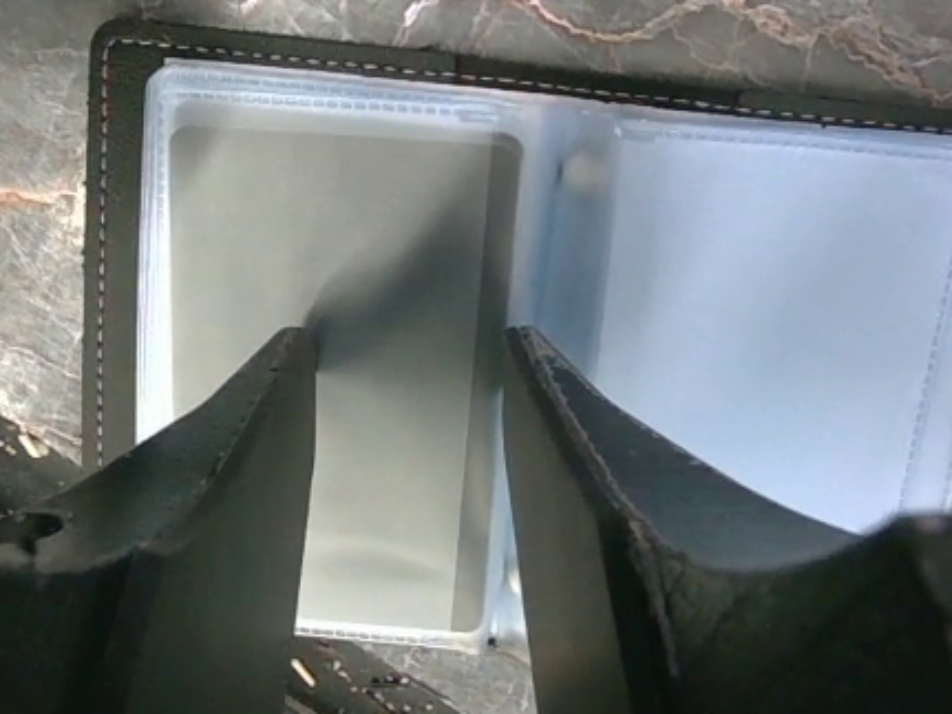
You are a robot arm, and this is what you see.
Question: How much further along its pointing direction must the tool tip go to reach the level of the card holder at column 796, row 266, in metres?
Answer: The axial distance from the jaws to the card holder at column 796, row 266 is 0.009 m.

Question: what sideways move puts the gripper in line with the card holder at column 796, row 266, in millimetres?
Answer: The lateral move that lines the hand up with the card holder at column 796, row 266 is 60 mm right.

